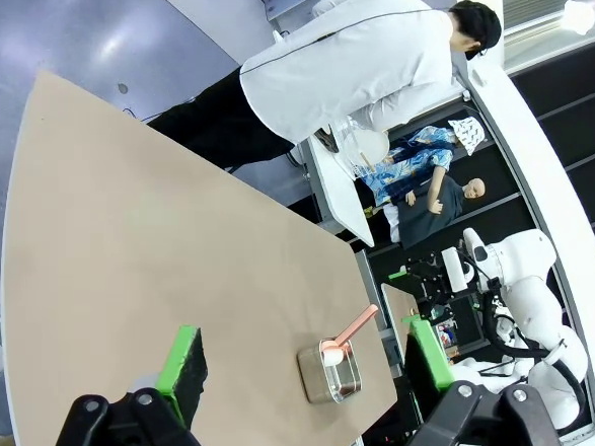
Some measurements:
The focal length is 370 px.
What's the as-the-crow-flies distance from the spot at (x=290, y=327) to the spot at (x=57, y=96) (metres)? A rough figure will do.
They're about 0.56 metres apart.
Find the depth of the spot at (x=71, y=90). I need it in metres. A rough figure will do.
That's 0.41 metres.
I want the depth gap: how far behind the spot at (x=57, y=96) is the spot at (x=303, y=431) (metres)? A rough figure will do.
Around 0.20 metres, I think.
